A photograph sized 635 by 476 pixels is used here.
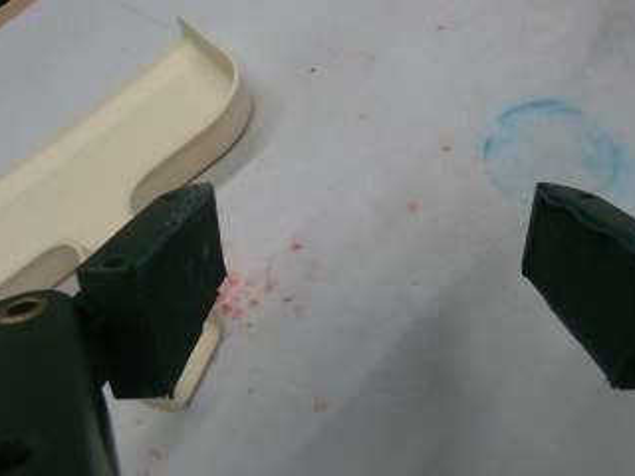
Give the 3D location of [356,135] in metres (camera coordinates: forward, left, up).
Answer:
(0.181, -0.017, 0.043)

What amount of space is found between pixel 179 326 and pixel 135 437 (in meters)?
0.086

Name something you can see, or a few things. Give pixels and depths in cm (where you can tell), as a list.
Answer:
- cream dustpan [80, 169]: 22.7 cm
- faint blue ring [552, 155]

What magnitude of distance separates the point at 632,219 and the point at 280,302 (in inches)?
4.31

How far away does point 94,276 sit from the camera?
73 millimetres

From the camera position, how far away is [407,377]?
0.421 feet

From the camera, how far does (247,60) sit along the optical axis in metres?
0.230

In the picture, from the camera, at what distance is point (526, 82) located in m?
0.167

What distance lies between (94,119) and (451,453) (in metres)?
0.238

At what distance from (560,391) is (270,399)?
3.39 inches

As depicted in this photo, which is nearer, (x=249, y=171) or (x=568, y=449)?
(x=568, y=449)

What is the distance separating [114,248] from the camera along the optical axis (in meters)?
0.080

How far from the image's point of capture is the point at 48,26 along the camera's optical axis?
1.054 ft

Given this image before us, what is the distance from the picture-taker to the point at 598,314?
7.8 cm

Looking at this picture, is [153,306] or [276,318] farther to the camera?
[276,318]

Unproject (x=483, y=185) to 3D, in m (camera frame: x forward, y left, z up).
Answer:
(0.151, -0.060, 0.019)

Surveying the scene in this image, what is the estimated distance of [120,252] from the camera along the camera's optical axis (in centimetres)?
7.7

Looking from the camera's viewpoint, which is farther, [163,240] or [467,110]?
[467,110]
